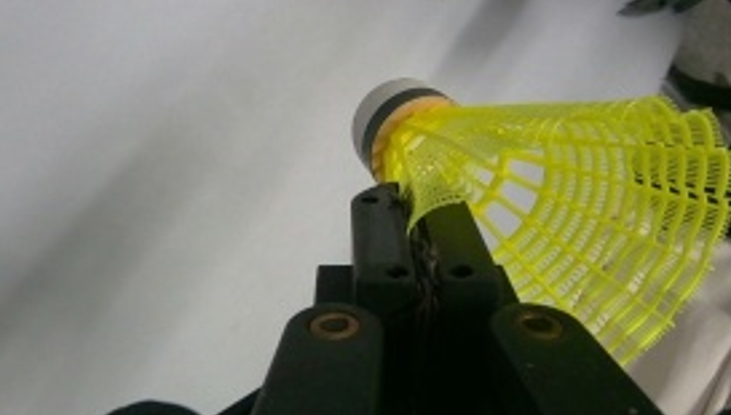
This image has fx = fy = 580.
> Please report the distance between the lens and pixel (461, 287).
Roughly 8.3 cm from the viewpoint.
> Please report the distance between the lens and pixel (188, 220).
Roughly 23.3 cm from the viewpoint.
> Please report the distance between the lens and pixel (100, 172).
Roughly 21.9 cm from the viewpoint.
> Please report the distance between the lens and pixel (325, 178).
Roughly 26.4 cm from the viewpoint.
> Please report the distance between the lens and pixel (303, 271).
Roughly 25.3 cm from the viewpoint.
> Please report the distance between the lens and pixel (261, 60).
Roughly 25.9 cm from the viewpoint.
